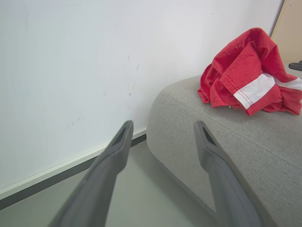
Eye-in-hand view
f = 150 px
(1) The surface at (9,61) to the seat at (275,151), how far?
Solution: About 56 cm
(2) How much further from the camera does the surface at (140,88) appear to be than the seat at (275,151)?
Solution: About 33 cm
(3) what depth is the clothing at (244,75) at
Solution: About 31 cm
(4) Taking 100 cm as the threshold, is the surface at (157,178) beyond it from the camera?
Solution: Nope
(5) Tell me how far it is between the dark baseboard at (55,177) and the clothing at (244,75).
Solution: About 62 cm
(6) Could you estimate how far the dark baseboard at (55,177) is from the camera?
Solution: About 51 cm
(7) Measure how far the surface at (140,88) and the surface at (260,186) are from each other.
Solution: About 47 cm
